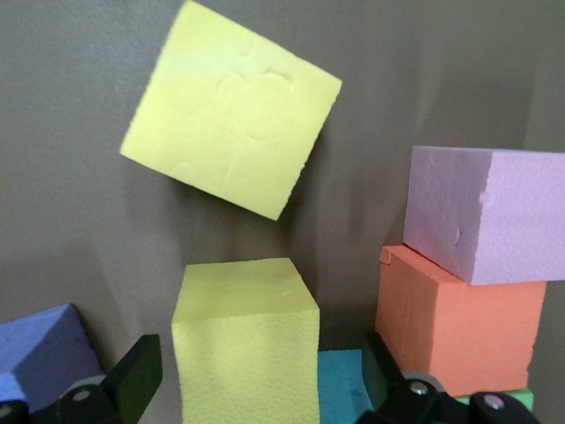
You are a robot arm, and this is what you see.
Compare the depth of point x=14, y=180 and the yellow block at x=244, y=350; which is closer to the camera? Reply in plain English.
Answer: Looking at point x=14, y=180 and the yellow block at x=244, y=350, the camera sits closer to the yellow block at x=244, y=350.
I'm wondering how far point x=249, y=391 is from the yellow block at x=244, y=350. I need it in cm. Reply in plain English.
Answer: Measured point to point, the yellow block at x=244, y=350 and point x=249, y=391 are 2.0cm apart.
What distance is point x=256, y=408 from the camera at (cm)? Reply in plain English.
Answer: Point x=256, y=408 appears at a camera distance of 14.4cm.
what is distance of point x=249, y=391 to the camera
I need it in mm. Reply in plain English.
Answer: From the lens, point x=249, y=391 is about 142mm away.
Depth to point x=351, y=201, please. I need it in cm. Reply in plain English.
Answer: The camera is separated from point x=351, y=201 by 20.0cm.
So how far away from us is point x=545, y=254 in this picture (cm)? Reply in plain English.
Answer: Seen from the camera, point x=545, y=254 lies at a depth of 15.4cm.
